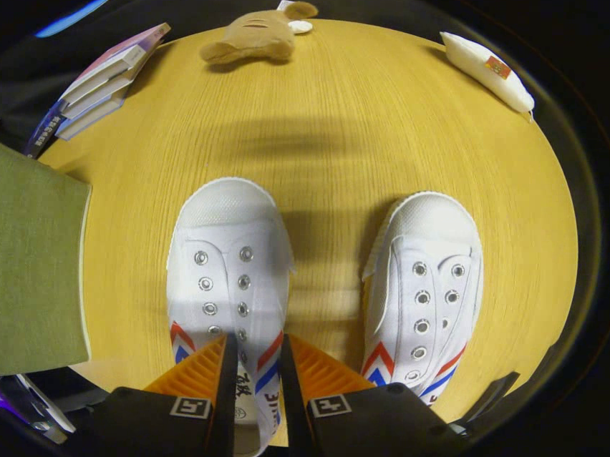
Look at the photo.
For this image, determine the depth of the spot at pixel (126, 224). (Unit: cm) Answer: Roughly 19.8cm
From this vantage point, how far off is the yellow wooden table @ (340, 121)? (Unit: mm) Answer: Roughly 200mm
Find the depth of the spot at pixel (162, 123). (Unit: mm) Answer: Roughly 223mm
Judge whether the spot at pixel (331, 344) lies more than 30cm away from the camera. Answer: No
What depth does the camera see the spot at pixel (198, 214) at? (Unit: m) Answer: Roughly 0.145m
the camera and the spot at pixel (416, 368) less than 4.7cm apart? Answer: No
